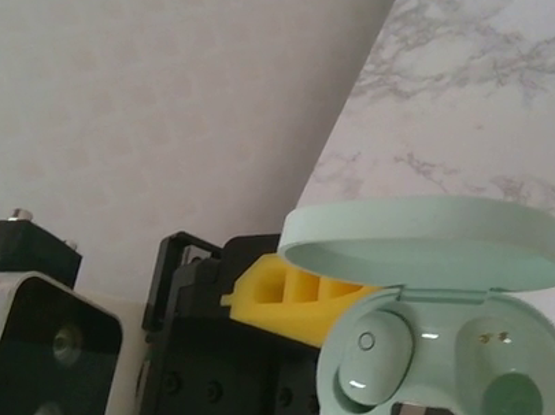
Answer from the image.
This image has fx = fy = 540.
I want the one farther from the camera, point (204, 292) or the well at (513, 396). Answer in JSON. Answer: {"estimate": "point (204, 292)"}
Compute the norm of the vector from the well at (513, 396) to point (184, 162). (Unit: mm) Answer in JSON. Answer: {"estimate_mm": 642}
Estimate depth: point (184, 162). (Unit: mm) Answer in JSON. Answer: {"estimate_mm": 715}
